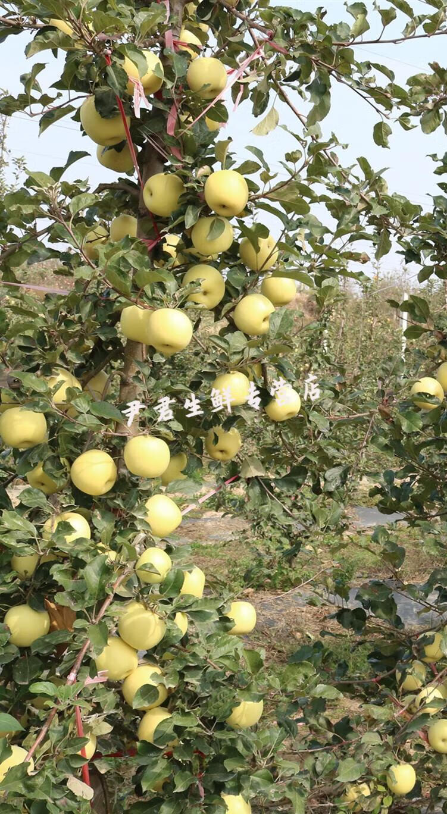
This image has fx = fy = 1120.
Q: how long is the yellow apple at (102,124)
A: 0.08m
